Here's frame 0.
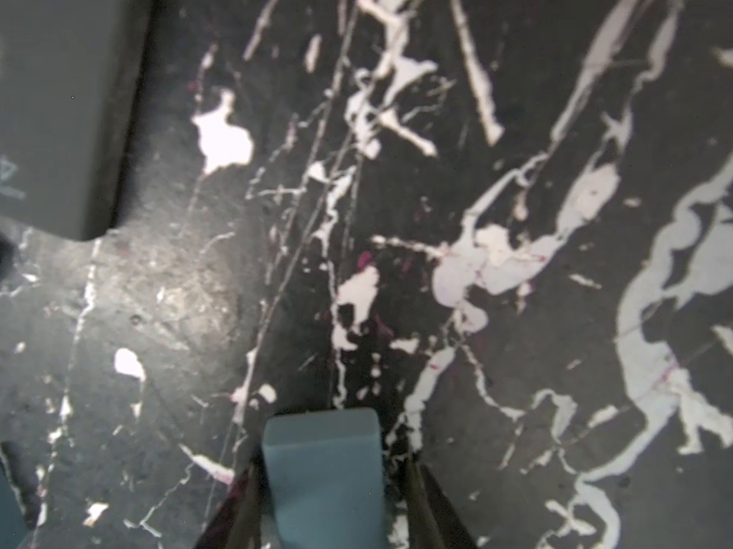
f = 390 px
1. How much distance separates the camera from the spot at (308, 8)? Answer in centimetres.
6.6 centimetres.
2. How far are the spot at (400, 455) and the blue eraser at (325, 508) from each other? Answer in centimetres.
2.0 centimetres.
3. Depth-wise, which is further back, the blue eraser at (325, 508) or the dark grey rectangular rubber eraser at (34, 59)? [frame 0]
The blue eraser.
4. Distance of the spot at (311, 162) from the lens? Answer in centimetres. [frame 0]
7.4 centimetres.
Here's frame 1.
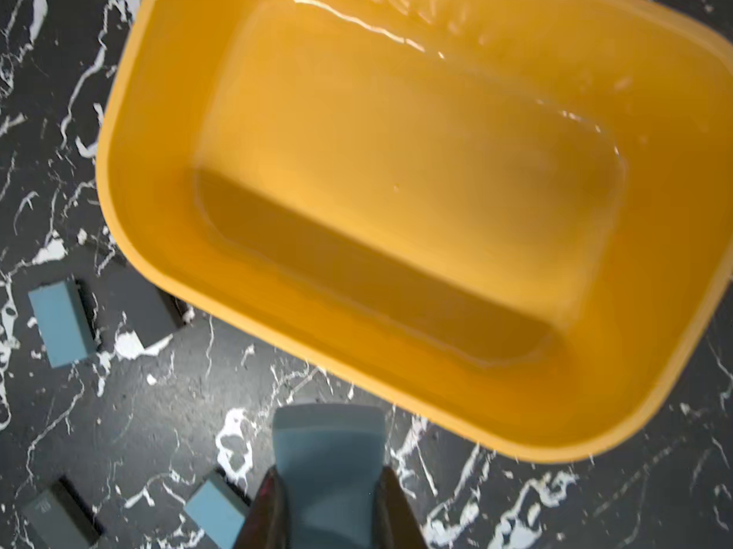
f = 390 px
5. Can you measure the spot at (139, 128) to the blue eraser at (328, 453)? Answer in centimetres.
16.0 centimetres.
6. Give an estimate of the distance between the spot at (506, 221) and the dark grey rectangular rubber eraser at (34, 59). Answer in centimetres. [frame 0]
8.6 centimetres.
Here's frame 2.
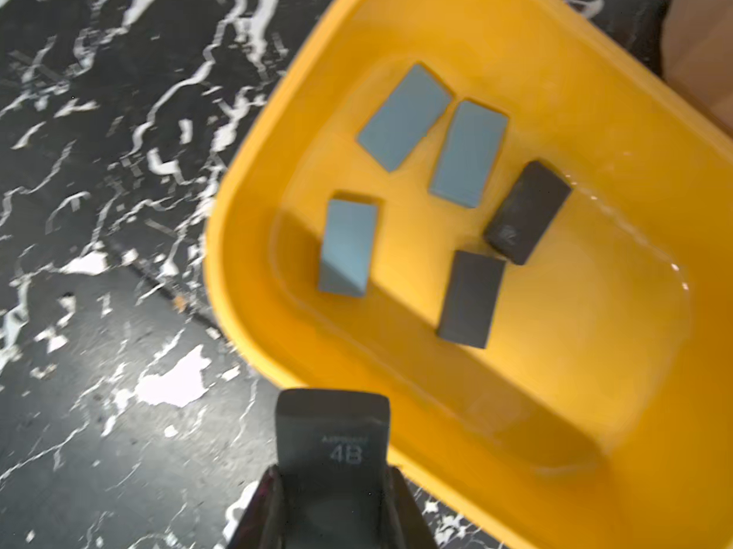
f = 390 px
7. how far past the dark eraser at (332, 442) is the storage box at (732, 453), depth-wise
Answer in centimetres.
10.3 centimetres.
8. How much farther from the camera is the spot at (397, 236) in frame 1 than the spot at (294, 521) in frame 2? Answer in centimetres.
12.2 centimetres.
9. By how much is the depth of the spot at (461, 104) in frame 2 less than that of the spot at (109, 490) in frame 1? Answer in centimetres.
4.2 centimetres.
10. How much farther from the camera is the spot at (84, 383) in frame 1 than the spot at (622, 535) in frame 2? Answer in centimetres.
3.4 centimetres.
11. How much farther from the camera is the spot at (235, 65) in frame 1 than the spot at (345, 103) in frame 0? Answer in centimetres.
13.2 centimetres.
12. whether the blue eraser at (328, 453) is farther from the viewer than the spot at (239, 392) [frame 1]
No.
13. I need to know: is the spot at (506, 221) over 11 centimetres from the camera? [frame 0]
No.
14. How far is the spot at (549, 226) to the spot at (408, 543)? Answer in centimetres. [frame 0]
7.4 centimetres.
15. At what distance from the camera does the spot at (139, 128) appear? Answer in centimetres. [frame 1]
16.9 centimetres.
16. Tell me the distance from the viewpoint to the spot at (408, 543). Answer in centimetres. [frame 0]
9.6 centimetres.
